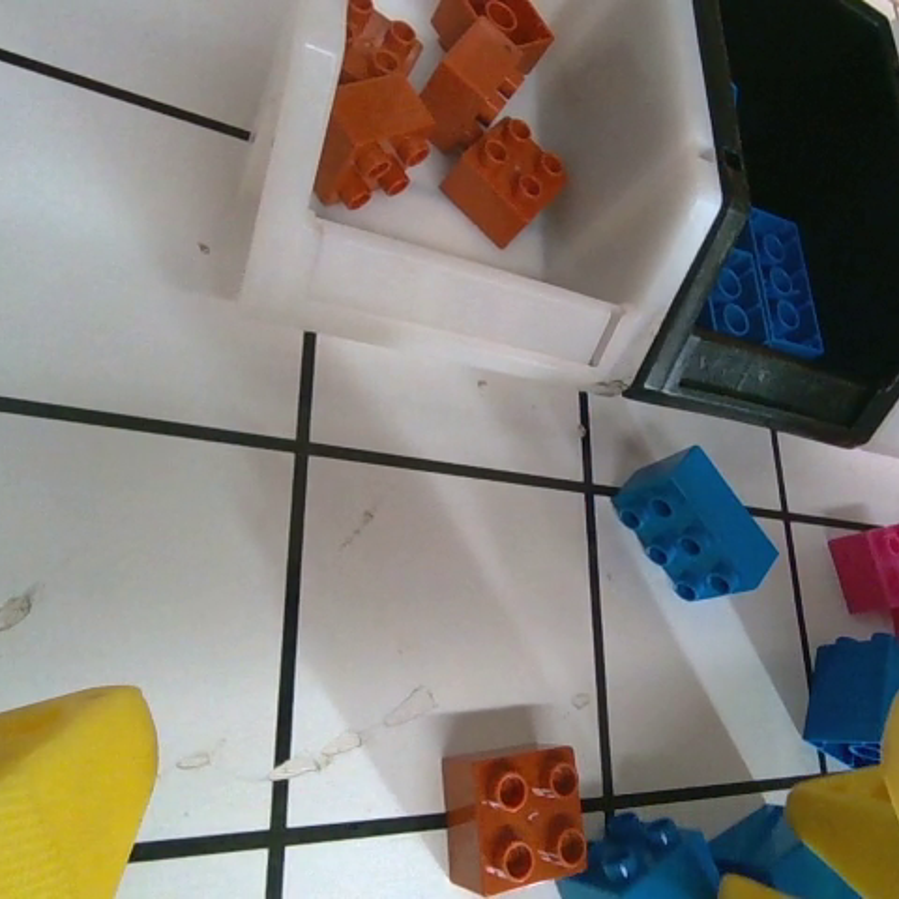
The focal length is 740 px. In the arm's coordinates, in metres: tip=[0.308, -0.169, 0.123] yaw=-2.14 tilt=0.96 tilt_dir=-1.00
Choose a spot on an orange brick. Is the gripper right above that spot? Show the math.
Orange brick: at (512, 817)
Where the gripper would land: (275, 734)
Error right in the picture ~ 0.057 m
Error up in the picture ~ -0.019 m
Picture right, in the arm's axes = (cos(yaw), sin(yaw)) = (cos(-2.14), sin(-2.14)) = (-0.539, -0.842)
Picture up, in the arm's axes = (-sin(yaw), cos(yaw)) = (0.842, -0.539)
Move = error right * picture right + error up * picture up = 0.057 * (-0.539, -0.842) + (-0.019) * (0.842, -0.539) = (-0.047, -0.038) m
New position = tip + move = (0.308, -0.169) + (-0.047, -0.038) = (0.261, -0.207) m
Length of the move = sqrt((-0.047)**2 + (-0.038)**2) = 0.060 m
Lined up (within 0.02 m)? 0.060 >= 0.02, so no
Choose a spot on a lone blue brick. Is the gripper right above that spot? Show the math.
Lone blue brick: at (697, 523)
Where the gripper would land: (275, 734)
Error right in the picture ~ 0.120 m
Error up in the picture ~ 0.066 m
Picture right, in the arm's axes = (cos(yaw), sin(yaw)) = (cos(-2.14), sin(-2.14)) = (-0.539, -0.842)
Picture up, in the arm's axes = (-sin(yaw), cos(yaw)) = (0.842, -0.539)
Move = error right * picture right + error up * picture up = 0.120 * (-0.539, -0.842) + 0.066 * (0.842, -0.539) = (-0.009, -0.137) m
New position = tip + move = (0.308, -0.169) + (-0.009, -0.137) = (0.299, -0.306) m
Length of the move = sqrt((-0.009)**2 + (-0.137)**2) = 0.137 m
Lined up (within 0.02 m)? 0.137 >= 0.02, so no
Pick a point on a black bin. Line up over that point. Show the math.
Black bin: at (811, 225)
Where the gripper would land: (275, 734)
Error right in the picture ~ 0.197 m
Error up in the picture ~ 0.210 m
Picture right, in the arm's axes = (cos(yaw), sin(yaw)) = (cos(-2.14), sin(-2.14)) = (-0.539, -0.842)
Picture up, in the arm's axes = (-sin(yaw), cos(yaw)) = (0.842, -0.539)
Move = error right * picture right + error up * picture up = 0.197 * (-0.539, -0.842) + 0.210 * (0.842, -0.539) = (0.071, -0.279) m
New position = tip + move = (0.308, -0.169) + (0.071, -0.279) = (0.379, -0.448) m
Length of the move = sqrt(0.071**2 + (-0.279)**2) = 0.288 m
Lined up before moving (within 0.02 m)? 0.288 >= 0.02, so no
